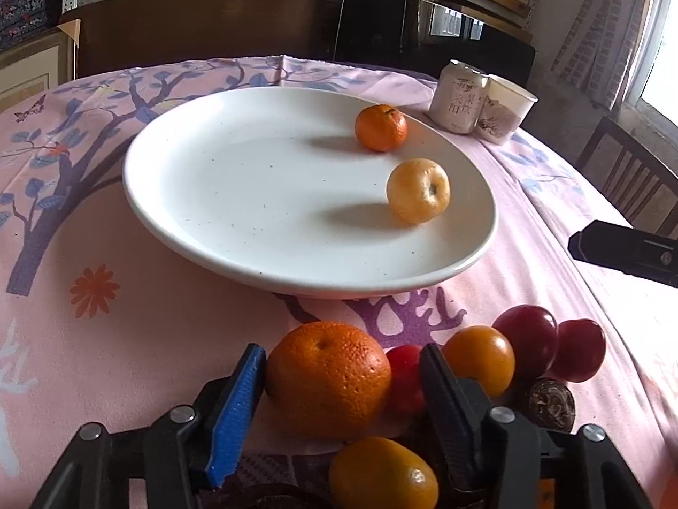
I need the width of the large orange @ [326, 372].
=> 4.3 cm.
Can you tell me whether the white plate or the drink can @ [460, 92] is closer to the camera?
=> The white plate.
Camera-to-large orange @ [326, 372] range?
=> 10.2 cm.
